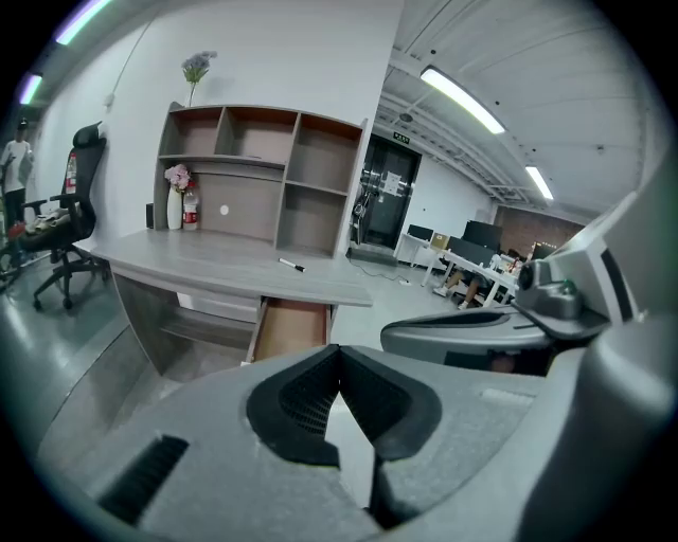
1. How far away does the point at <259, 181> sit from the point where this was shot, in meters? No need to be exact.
0.63
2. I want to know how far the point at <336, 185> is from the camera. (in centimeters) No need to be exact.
69
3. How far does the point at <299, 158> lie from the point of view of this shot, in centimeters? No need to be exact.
61
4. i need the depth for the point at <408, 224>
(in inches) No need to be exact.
147
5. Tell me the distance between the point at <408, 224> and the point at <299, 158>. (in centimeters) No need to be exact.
371
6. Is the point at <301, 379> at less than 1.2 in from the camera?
No.
